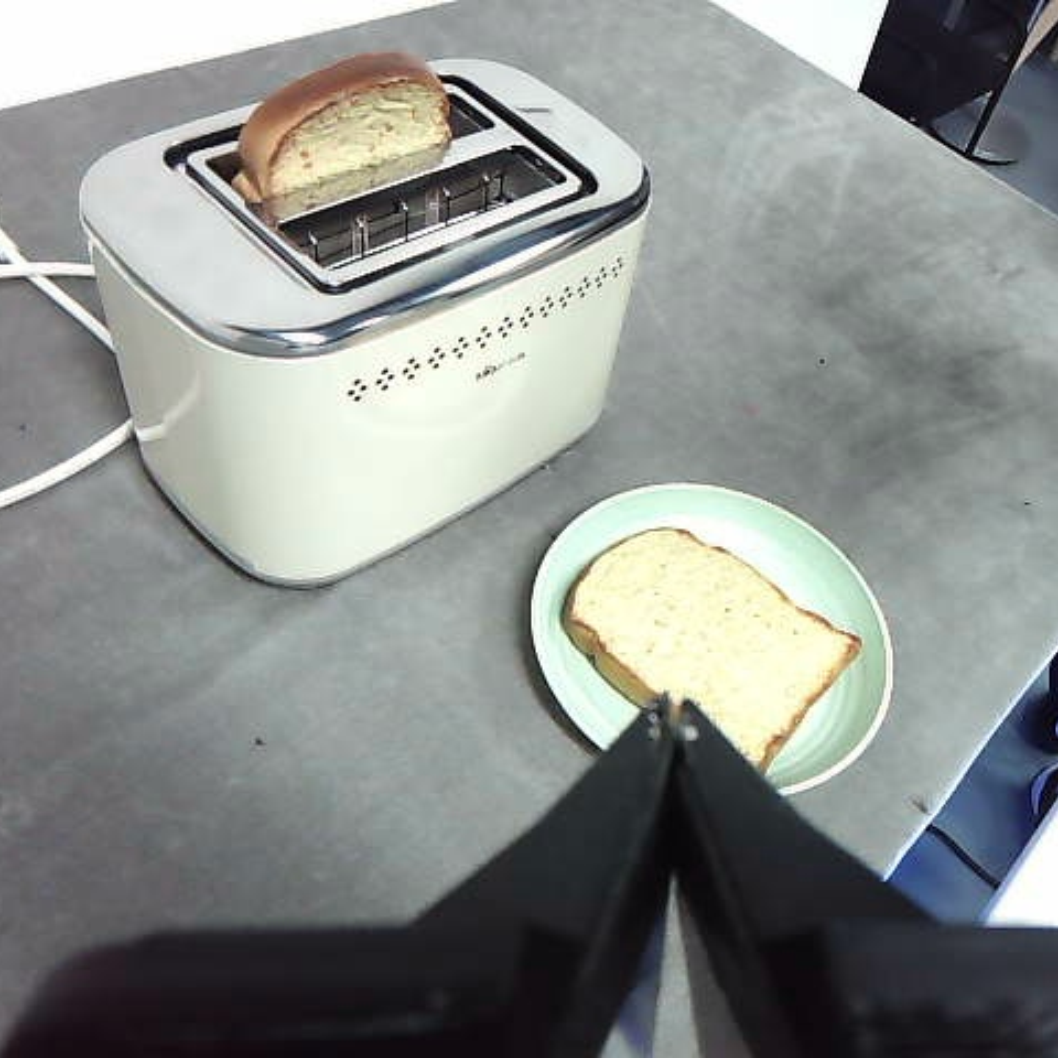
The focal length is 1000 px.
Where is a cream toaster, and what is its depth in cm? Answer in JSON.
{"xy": [371, 331], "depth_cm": 40.6}
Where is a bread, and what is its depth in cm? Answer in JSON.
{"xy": [704, 635], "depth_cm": 52.9}
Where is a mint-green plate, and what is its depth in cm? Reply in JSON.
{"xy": [821, 554], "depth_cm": 60.3}
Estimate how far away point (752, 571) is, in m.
0.563
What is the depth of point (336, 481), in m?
0.457
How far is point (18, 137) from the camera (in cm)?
70.7
